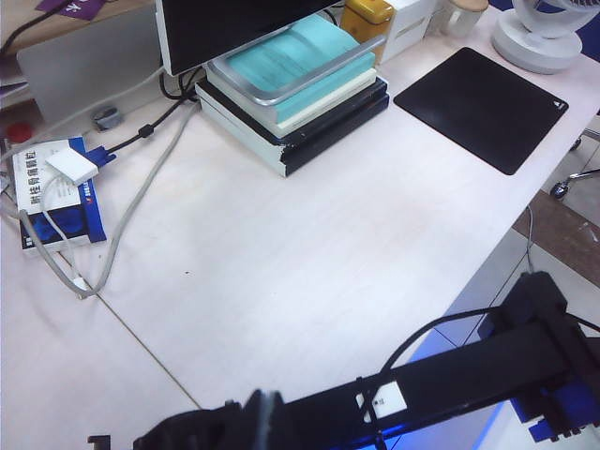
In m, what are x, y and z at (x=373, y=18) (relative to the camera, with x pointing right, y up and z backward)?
(0.121, 0.383, -0.788)

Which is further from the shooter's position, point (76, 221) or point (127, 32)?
point (127, 32)

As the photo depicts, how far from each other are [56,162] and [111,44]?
19.1cm

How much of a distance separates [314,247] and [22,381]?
0.390 metres

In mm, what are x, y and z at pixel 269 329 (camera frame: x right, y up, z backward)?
(-50, -133, -549)

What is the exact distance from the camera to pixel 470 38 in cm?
105.1

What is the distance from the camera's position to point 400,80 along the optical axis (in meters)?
0.902

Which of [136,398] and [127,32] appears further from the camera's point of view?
[127,32]

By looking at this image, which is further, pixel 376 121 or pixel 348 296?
pixel 376 121

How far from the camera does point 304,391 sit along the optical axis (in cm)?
51.1

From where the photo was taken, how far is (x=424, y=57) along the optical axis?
96.4cm

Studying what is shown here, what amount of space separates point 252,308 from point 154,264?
148 millimetres

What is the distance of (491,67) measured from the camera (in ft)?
3.220

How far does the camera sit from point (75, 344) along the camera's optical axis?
19.91 inches

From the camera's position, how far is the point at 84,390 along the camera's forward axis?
479 millimetres

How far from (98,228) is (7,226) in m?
0.129

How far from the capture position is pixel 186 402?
48.6 cm
